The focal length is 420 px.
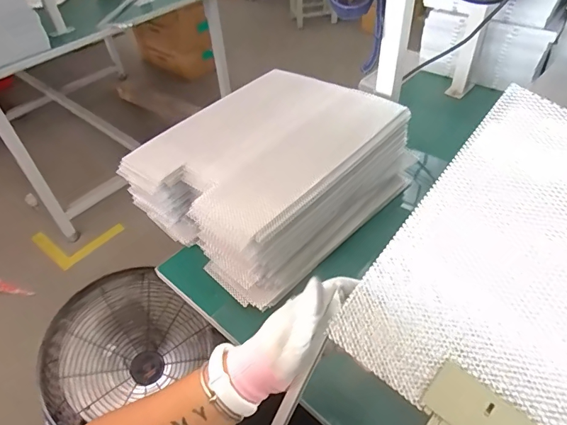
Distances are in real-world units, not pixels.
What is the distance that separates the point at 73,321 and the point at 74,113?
4.738 feet

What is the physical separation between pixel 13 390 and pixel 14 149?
39.28 inches

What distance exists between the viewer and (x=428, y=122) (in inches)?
40.05

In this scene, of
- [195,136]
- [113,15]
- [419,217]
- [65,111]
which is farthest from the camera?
[65,111]

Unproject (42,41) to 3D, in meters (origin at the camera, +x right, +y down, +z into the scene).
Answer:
(-0.693, -0.493, 1.198)

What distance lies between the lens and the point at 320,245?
59.7cm

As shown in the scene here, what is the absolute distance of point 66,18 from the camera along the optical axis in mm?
1474

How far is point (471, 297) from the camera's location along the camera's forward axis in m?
0.36

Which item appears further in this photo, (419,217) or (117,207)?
(117,207)

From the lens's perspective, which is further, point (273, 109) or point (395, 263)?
point (273, 109)

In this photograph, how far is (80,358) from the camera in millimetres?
950

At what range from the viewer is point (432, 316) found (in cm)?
36.1

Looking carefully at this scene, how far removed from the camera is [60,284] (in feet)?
5.62

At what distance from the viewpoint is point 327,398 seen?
70.5 centimetres

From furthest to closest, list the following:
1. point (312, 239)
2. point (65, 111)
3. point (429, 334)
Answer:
1. point (65, 111)
2. point (312, 239)
3. point (429, 334)

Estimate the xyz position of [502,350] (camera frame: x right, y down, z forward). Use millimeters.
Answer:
(179, 113, 340)

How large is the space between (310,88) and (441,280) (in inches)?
16.44

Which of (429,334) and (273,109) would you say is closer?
(429,334)

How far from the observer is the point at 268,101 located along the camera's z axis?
2.236ft

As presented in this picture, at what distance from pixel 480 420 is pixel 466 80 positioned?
787 millimetres

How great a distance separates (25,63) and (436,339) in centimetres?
134.5

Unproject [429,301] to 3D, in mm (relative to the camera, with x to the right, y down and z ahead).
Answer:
(129, 78, 366)

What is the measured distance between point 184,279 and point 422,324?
0.41m
